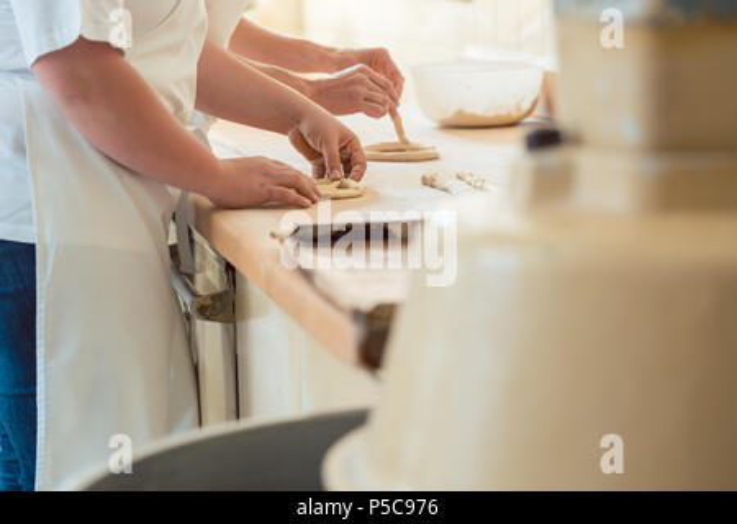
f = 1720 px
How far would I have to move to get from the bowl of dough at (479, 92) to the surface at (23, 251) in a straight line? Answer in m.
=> About 1.38 metres apart.
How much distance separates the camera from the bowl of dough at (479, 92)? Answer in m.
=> Maybe 4.03 metres.
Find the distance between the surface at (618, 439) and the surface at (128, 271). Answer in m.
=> Somewhere around 1.47 metres.
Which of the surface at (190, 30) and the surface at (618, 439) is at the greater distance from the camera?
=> Probably the surface at (190, 30).
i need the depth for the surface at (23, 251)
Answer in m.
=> The camera is 3.03 metres from the surface at (23, 251).
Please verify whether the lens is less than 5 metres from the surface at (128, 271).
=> yes
